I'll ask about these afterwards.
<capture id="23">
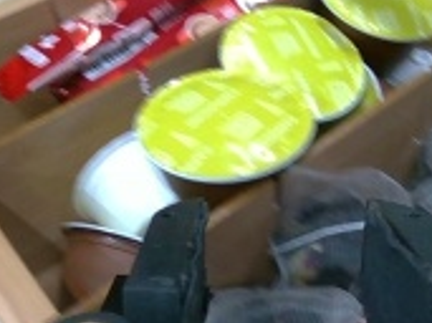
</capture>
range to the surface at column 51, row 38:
205 mm
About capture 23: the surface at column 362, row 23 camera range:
203 mm
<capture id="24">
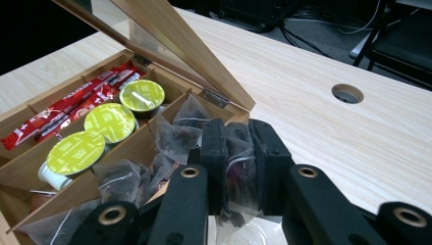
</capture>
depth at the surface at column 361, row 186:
264 mm
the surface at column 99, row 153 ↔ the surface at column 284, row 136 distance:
235 mm
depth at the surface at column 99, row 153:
210 mm
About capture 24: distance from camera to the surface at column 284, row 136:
316 mm
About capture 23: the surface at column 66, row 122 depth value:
184 mm
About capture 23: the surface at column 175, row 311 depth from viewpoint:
69 mm
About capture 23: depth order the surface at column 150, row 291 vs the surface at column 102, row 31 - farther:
the surface at column 102, row 31
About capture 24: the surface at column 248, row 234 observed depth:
230 mm
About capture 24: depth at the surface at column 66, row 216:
196 mm
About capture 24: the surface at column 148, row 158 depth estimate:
266 mm
